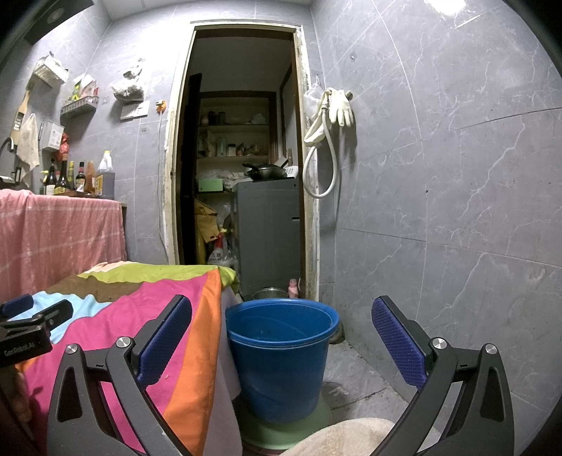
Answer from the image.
Input: Need to know if the open doorway near (x=242, y=158) is further from the camera than the surface at (x=145, y=205). Write 1 for yes and 0 for no.
Output: 1
Input: Quick one: how much further out is the surface at (x=366, y=156) than the surface at (x=221, y=348)?
Output: ~43.4 centimetres
Input: Depth reading at the grey machine near (x=269, y=232)?
Output: ~139.5 centimetres
Input: Report the depth value at the blue bucket near (x=281, y=354).
Output: ~33.4 centimetres
Input: What is the distance between the camera and the surface at (x=225, y=224)?
Output: ~197.3 centimetres
